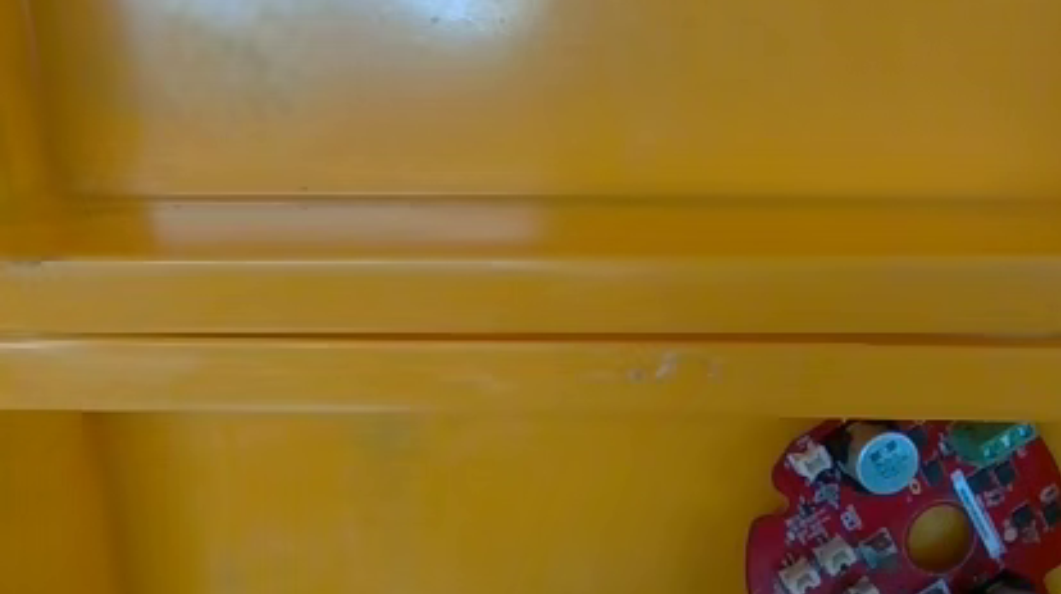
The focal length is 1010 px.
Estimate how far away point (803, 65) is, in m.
0.237
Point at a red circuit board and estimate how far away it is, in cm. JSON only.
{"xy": [1026, 521], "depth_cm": 27.1}
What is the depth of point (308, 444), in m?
0.266
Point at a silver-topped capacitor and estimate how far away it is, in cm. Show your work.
Pixel: (877, 457)
Edges: (848, 425), (908, 485)
Span in pixels = sqrt((908 - 848)^2 + (485 - 425)^2) = 85 px
Actual span ≈ 2.0 cm
Depth = focal length * actual span / span in pixels = 1010 * 2.0 / 85 = 23.8 cm
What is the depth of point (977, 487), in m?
0.267
